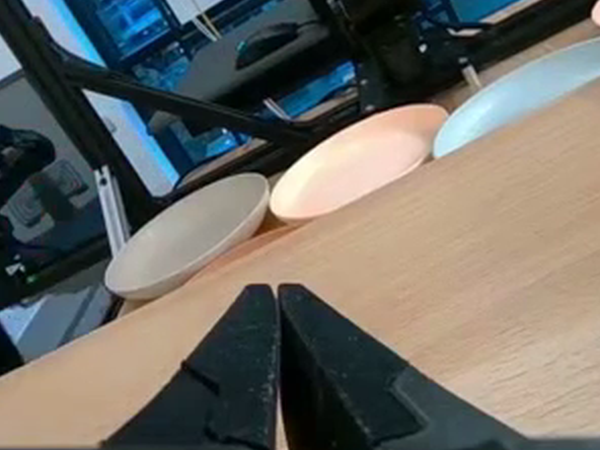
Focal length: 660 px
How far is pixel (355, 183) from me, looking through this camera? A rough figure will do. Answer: 63 cm
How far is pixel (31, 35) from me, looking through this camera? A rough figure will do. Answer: 73 cm
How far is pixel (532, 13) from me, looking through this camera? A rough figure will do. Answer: 75 cm
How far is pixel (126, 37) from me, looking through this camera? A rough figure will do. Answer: 371 cm
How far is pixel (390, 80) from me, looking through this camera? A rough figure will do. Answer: 75 cm
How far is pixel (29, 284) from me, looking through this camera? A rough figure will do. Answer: 89 cm
